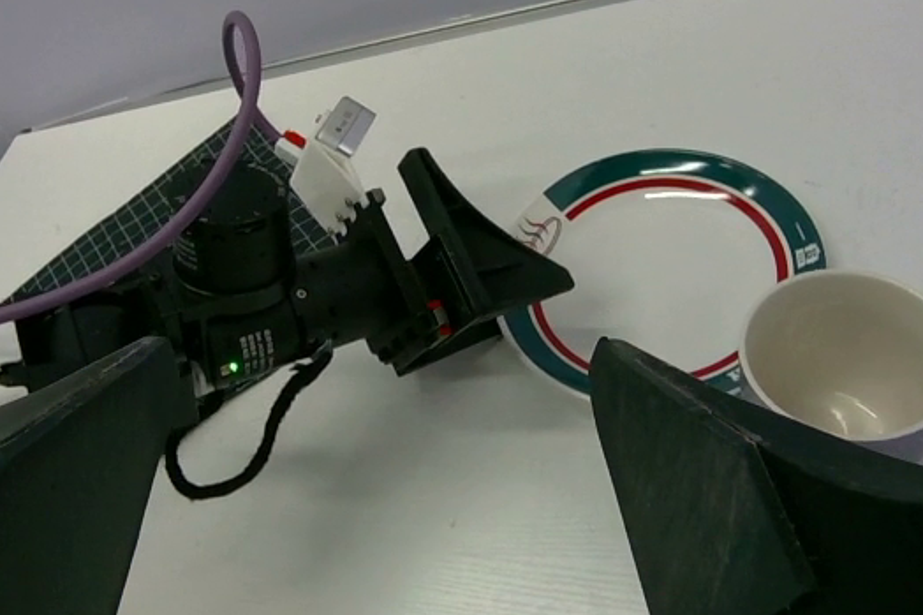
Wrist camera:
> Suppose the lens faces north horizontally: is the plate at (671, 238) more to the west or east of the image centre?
east
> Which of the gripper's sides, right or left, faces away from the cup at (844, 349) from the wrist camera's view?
left
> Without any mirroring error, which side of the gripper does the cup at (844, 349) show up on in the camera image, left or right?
right
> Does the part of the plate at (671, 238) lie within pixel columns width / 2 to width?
yes
